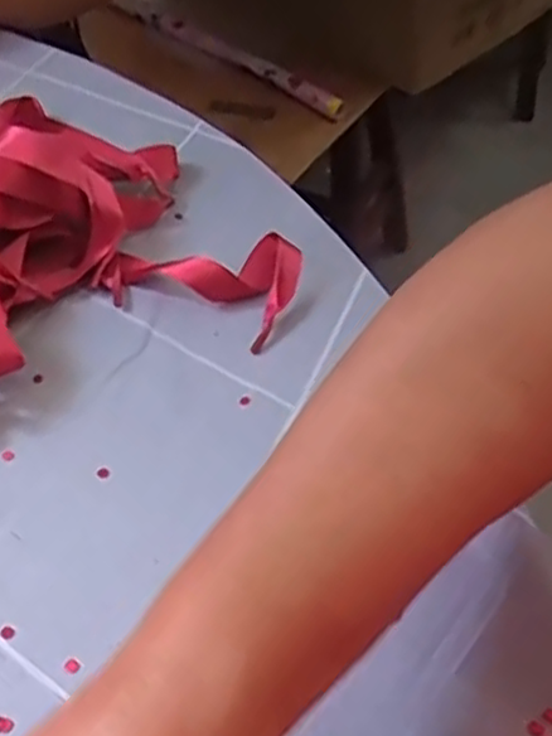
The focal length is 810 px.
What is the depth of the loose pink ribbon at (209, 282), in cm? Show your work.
Endpoints: (119, 253), (270, 334)
True size: about 9.4 cm
Apparent size = sqrt((270 - 119)^2 + (334 - 253)^2) = 171 px
Distance from the camera = focal length * true size / apparent size = 810 * 9.4 / 171 = 44.5 cm
